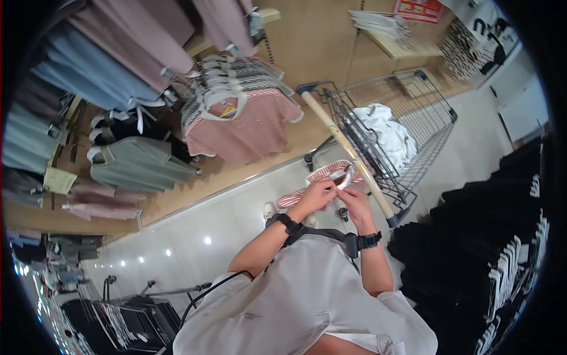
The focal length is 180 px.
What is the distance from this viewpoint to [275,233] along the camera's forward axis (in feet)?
1.381

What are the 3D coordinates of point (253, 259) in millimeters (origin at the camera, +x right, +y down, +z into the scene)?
(-58, 183, 375)

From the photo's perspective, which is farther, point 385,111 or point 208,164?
point 208,164

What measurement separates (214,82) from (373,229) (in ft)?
2.323

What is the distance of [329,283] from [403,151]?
2.710 feet

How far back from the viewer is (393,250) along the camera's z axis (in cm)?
120.3

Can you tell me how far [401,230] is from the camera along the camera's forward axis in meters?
1.199

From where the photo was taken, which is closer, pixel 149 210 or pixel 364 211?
pixel 364 211

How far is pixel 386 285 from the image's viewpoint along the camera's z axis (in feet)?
1.139

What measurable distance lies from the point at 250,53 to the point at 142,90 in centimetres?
27.2

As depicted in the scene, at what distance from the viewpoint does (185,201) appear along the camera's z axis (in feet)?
4.995

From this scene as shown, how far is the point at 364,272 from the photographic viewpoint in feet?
1.305

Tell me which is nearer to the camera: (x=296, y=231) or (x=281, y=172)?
(x=296, y=231)

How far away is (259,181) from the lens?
4.817ft

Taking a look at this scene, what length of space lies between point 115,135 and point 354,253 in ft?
3.414

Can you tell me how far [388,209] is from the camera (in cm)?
42.6

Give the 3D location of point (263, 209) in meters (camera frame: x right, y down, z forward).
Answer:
(-0.124, 0.252, 1.404)

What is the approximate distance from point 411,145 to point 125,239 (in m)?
2.973

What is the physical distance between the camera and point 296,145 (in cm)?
139.0

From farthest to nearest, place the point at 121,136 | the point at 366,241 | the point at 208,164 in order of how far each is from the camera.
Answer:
1. the point at 208,164
2. the point at 121,136
3. the point at 366,241

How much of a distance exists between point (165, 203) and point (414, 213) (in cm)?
232.9

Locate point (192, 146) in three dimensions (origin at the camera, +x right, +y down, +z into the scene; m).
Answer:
(-0.418, -0.152, 0.801)

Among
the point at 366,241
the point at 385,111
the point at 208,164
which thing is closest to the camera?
the point at 366,241
